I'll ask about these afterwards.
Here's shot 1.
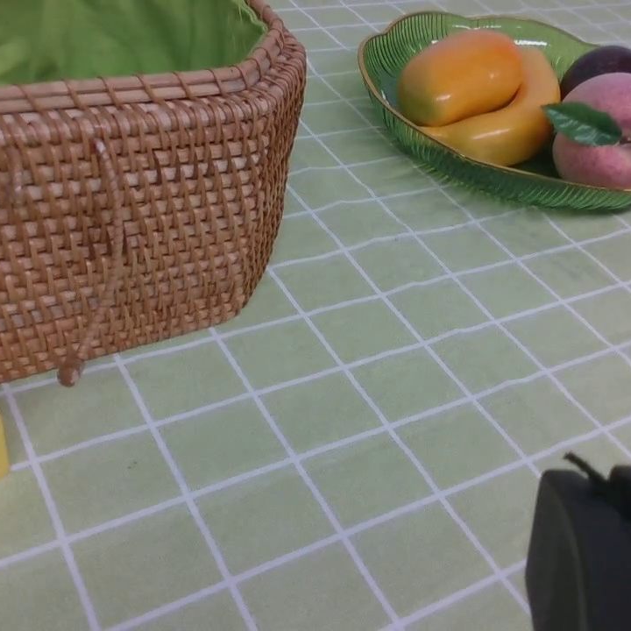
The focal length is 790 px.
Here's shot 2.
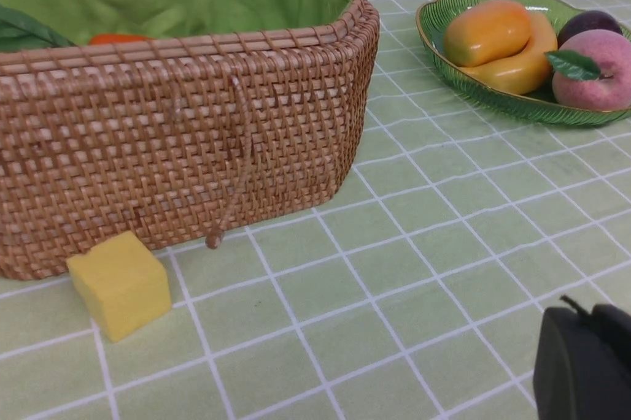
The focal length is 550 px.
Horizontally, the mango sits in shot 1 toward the right.
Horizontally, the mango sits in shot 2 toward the right.
